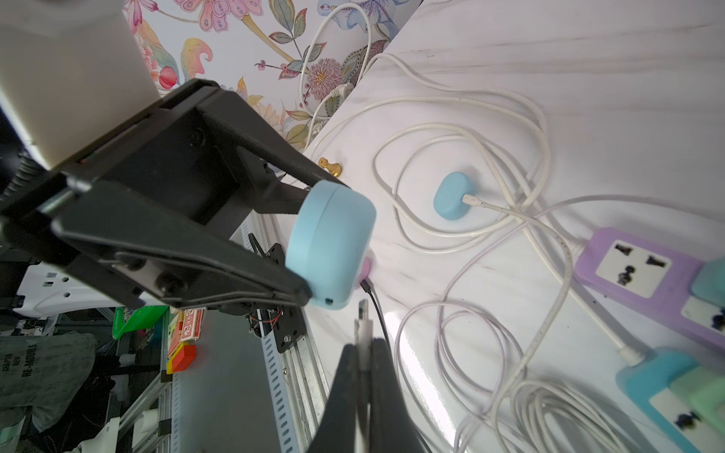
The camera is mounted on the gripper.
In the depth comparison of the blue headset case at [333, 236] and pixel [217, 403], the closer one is the blue headset case at [333, 236].
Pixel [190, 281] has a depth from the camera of 11.5 centimetres.
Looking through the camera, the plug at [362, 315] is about 9.5 centimetres away.
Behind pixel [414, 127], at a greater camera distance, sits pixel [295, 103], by 19.6 centimetres.
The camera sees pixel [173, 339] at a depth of 69.6 centimetres.
